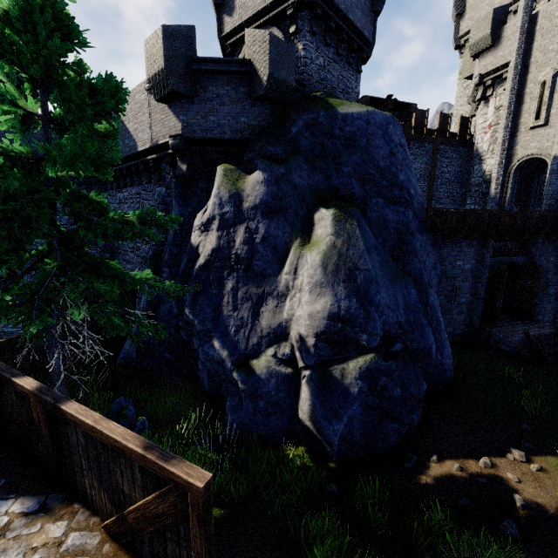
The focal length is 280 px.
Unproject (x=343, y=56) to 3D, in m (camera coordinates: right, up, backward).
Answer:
(3.06, 10.65, -13.34)

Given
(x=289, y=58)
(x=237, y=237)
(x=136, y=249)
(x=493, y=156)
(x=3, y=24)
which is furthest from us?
(x=493, y=156)

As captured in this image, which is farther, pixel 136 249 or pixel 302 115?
pixel 136 249

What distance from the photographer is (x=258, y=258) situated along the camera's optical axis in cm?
820

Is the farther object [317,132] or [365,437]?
[317,132]

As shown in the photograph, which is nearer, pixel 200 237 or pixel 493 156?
pixel 200 237

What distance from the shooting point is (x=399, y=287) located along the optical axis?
27.4 feet

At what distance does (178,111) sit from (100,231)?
6.62 metres

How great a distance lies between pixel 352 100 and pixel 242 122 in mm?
7645

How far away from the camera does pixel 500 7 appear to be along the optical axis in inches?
631

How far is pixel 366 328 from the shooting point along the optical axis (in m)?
7.07

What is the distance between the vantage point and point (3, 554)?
10.6 ft

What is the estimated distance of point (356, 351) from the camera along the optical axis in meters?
7.05

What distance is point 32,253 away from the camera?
580 centimetres

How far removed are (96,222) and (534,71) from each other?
2224cm

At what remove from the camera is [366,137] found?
10227 mm

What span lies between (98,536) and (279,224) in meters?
7.34

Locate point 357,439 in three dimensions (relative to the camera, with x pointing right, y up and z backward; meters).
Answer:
(1.90, -3.88, -6.73)

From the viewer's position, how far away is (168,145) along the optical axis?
1073 centimetres

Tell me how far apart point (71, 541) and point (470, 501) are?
6873mm

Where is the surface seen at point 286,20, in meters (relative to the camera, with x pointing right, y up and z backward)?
(0.31, 10.90, -11.77)

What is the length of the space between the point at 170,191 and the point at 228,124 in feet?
12.8

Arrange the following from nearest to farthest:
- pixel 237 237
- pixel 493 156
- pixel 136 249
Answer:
1. pixel 237 237
2. pixel 136 249
3. pixel 493 156
